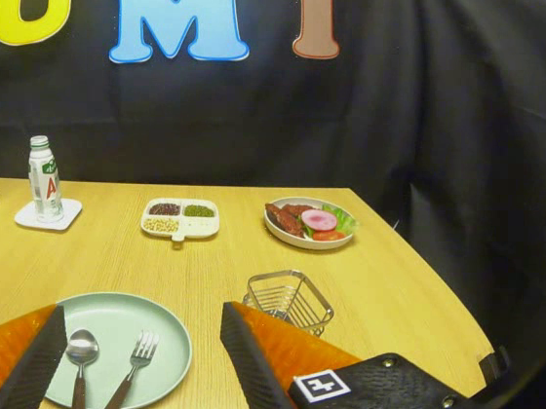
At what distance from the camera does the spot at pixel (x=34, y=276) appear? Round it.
Maybe 0.38 meters.

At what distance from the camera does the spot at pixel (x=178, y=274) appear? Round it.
Maybe 0.48 meters.

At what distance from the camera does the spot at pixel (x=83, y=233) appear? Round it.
Maybe 0.53 meters.

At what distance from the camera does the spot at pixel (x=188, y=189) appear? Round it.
Maybe 0.80 meters.

